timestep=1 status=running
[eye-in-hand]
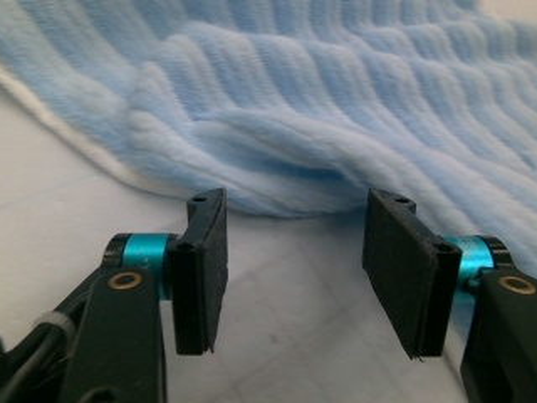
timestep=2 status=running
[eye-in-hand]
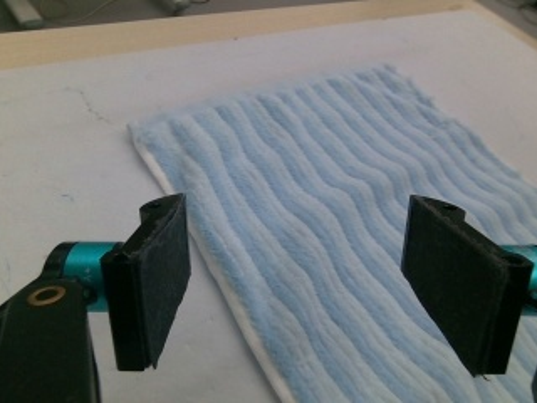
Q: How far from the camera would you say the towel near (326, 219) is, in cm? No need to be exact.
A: Roughly 22 cm.
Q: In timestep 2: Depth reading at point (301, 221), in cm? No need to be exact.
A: Roughly 22 cm.
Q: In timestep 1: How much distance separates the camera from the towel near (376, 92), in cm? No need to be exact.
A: Roughly 16 cm.
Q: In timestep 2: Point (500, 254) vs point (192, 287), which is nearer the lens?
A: Point (500, 254).
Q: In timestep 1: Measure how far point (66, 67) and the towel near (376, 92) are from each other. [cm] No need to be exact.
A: Roughly 13 cm.
